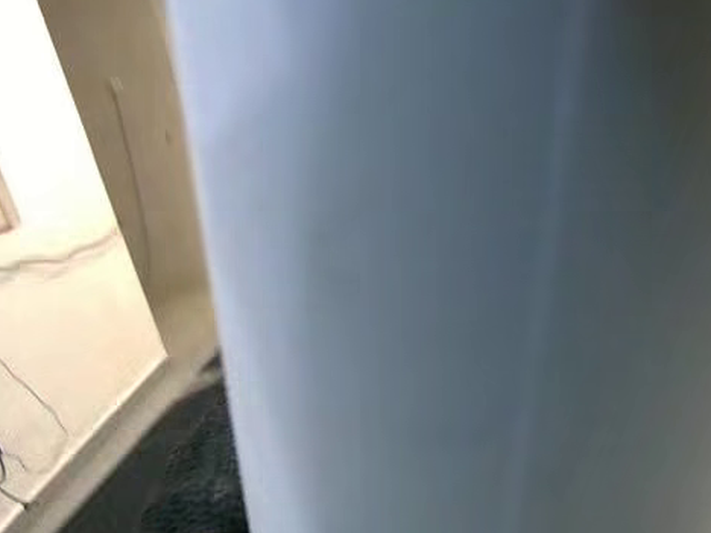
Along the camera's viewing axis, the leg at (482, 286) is 4.5 centimetres out.
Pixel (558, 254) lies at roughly 4.4 centimetres from the camera.
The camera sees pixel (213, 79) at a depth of 4.8 centimetres.
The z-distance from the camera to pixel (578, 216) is 4.4 centimetres.
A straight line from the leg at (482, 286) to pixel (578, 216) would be 0.8 centimetres long.
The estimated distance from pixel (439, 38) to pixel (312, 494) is 3.8 centimetres.
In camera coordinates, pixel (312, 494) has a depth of 5.3 centimetres.
